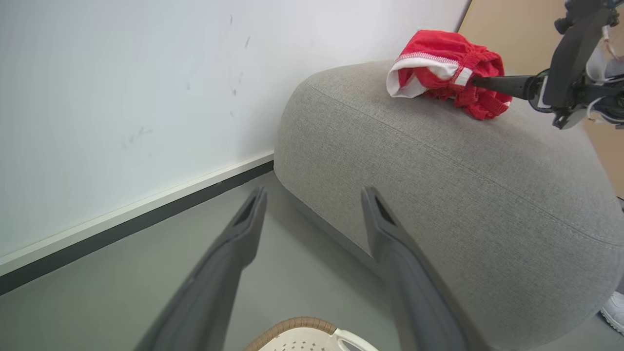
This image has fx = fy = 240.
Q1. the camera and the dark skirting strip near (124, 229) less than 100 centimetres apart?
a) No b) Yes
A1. b

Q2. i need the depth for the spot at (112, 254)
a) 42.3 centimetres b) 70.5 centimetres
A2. a

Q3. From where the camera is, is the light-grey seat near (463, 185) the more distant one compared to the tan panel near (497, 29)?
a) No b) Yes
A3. a

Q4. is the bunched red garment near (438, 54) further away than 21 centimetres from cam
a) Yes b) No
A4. a

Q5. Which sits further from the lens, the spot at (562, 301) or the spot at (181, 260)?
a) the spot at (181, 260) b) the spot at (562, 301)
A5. a

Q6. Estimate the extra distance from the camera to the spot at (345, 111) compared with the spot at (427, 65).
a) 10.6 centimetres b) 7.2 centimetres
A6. b

